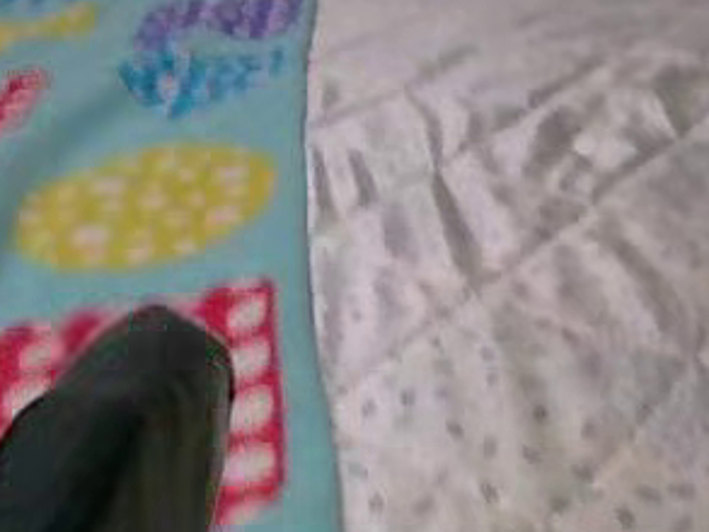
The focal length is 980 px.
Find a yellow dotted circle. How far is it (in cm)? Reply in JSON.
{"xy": [160, 204], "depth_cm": 51.2}
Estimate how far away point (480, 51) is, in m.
0.697
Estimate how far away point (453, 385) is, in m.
0.370
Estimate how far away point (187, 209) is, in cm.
50.5
